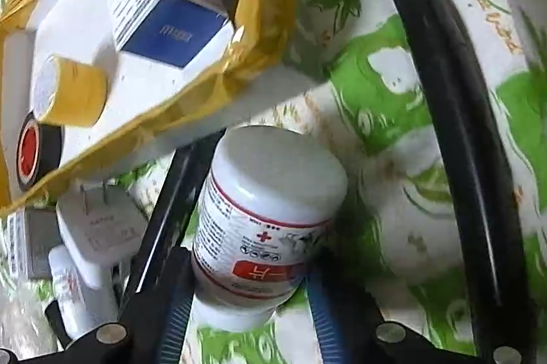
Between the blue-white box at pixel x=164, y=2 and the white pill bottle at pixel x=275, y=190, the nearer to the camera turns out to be the white pill bottle.
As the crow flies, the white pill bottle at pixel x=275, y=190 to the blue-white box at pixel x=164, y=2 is 8.8 centimeters.
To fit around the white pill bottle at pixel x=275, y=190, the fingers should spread 3.2 centimeters.
